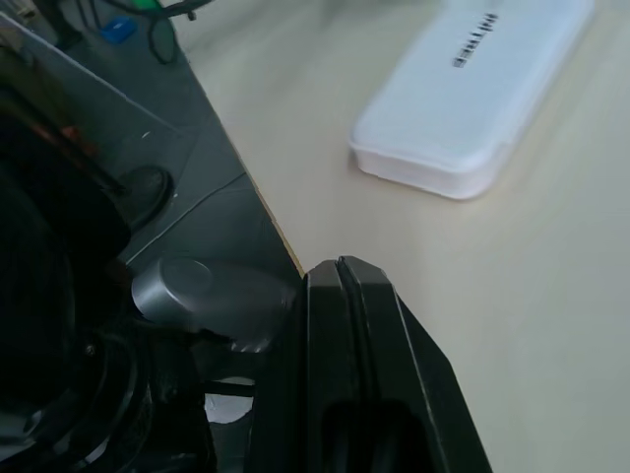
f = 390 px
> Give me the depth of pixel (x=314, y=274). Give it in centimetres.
Pixel (x=314, y=274) sits about 8.1 cm away.
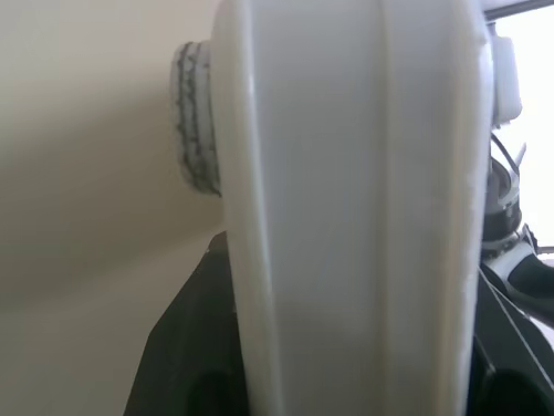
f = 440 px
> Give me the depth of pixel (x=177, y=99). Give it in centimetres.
Pixel (x=177, y=99) sits about 6.4 cm away.
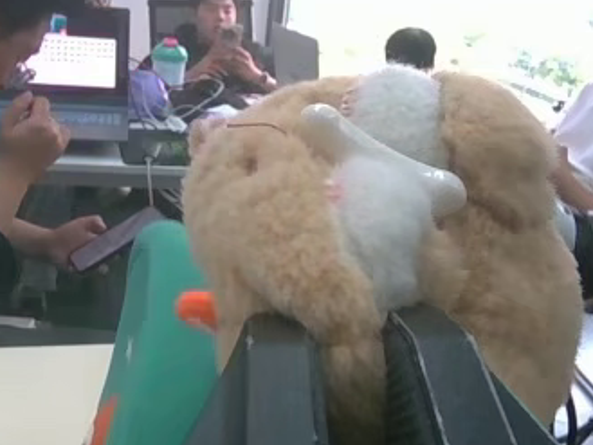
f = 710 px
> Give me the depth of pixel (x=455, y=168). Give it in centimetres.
Pixel (x=455, y=168) sits about 11.5 cm away.
